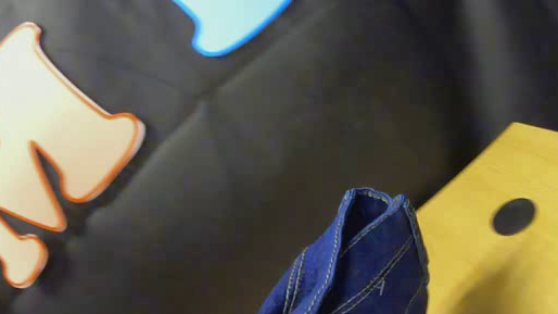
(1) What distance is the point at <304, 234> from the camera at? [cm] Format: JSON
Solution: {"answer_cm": 45.4}
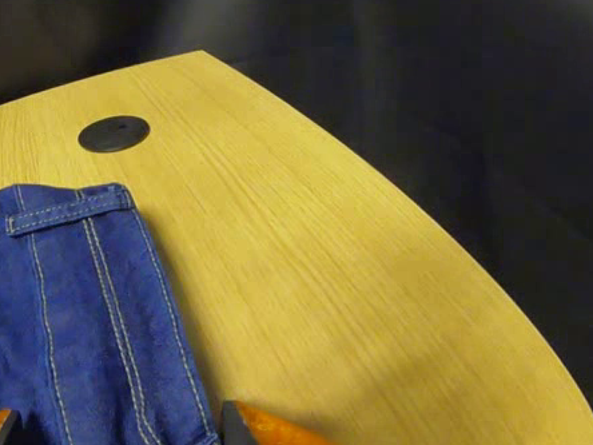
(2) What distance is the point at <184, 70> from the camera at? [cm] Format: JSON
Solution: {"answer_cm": 41.5}
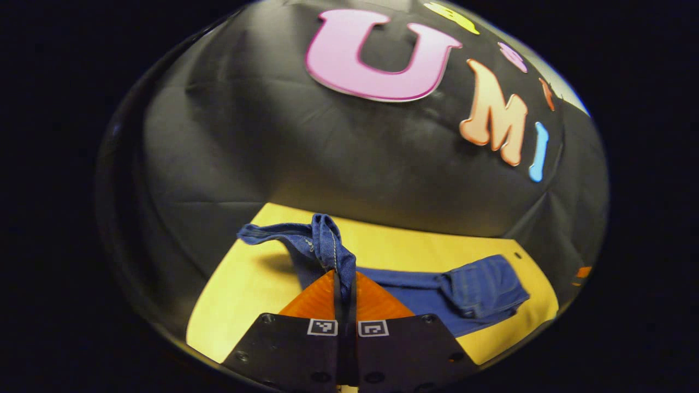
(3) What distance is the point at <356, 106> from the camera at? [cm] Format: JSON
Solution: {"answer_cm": 31.6}
